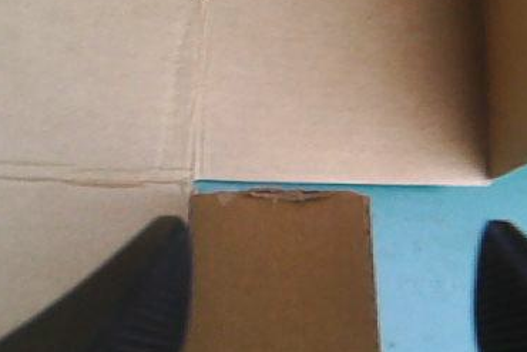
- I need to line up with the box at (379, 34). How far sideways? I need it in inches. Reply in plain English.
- Lining my fingers up with the box at (379, 34) takes a sideways move of 0.7 inches to the right.
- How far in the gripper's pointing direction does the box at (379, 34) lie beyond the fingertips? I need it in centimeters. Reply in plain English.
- The along-axis distance from the fingertips to the box at (379, 34) works out to 14.9 centimeters.
